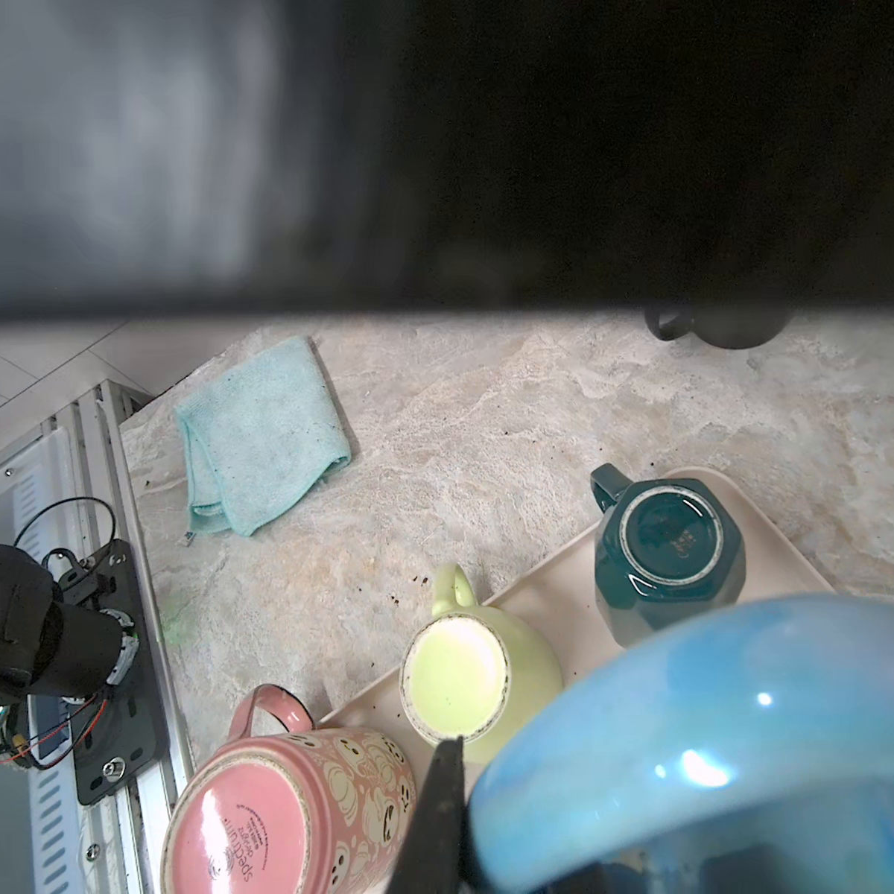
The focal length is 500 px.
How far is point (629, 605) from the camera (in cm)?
24.7
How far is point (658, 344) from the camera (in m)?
0.418
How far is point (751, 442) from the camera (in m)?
0.365
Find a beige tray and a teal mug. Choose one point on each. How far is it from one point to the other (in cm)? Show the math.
Beige tray: at (550, 597), depth ≈ 35.3 cm
Teal mug: at (669, 556), depth ≈ 23.5 cm
Gap in the image plane ≈ 6.2 cm
Depth gap = 35.3 − 23.5 = 11.8 cm
Distance = √(gap in the image plane² + depth gap²) = √(6.2² + 11.8²) = 13.3 cm
